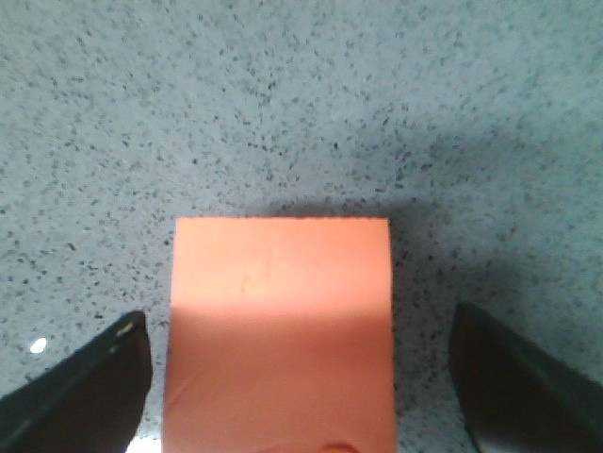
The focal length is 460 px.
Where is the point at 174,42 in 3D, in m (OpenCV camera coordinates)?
(-0.056, -0.078, 0.211)

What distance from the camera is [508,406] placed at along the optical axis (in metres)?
0.088

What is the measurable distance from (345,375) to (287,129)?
0.113m

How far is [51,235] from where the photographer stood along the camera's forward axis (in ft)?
0.624

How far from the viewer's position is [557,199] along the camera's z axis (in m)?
0.190

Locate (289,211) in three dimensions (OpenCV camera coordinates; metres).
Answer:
(-0.004, -0.002, 0.191)

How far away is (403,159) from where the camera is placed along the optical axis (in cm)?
19.5

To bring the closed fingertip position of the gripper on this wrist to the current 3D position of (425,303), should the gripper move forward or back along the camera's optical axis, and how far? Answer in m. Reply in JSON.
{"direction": "forward", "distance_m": 0.065}

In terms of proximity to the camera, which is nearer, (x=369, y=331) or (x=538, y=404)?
(x=538, y=404)

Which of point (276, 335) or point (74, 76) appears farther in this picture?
point (74, 76)

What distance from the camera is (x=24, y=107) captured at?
204 millimetres

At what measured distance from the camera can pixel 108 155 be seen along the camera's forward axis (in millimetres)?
198

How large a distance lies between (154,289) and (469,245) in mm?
127

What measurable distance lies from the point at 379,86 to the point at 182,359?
141 millimetres

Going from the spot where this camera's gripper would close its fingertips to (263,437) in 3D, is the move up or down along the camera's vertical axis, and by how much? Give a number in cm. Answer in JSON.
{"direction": "down", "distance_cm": 2.3}

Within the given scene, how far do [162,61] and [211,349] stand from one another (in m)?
0.140

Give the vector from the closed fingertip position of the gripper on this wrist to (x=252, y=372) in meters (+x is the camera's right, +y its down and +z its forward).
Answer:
(-0.015, 0.008, 0.003)

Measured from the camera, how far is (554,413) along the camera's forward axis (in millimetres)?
73

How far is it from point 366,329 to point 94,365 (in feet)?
0.217

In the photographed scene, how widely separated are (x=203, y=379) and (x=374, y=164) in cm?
11.4

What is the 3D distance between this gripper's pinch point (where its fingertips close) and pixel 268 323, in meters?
0.013

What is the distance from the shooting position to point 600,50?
0.206 meters

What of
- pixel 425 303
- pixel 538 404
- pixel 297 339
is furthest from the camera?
pixel 425 303

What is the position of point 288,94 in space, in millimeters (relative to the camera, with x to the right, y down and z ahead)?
(-4, -53, 203)

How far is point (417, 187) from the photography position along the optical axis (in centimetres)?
19.3

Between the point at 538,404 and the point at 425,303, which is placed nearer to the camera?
the point at 538,404

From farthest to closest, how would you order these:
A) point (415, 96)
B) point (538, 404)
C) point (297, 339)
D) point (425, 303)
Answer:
point (415, 96)
point (425, 303)
point (297, 339)
point (538, 404)
